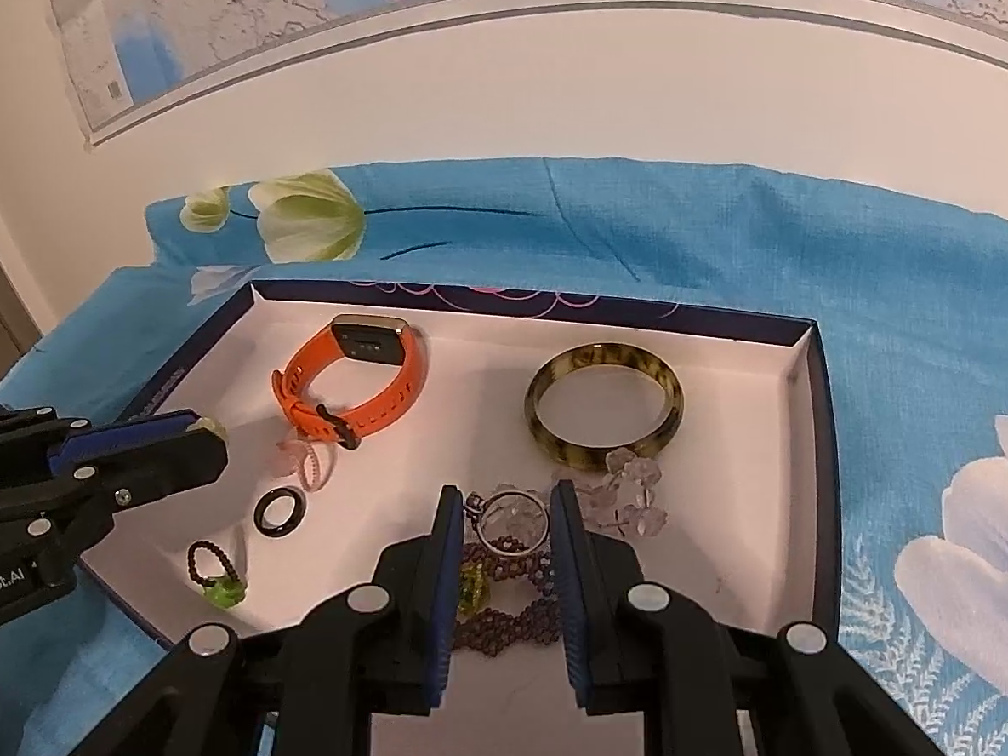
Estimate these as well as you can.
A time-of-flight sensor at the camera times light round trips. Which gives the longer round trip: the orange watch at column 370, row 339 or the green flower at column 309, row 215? the green flower
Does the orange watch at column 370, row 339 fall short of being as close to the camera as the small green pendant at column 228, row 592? yes
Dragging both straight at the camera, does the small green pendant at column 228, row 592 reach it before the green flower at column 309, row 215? yes
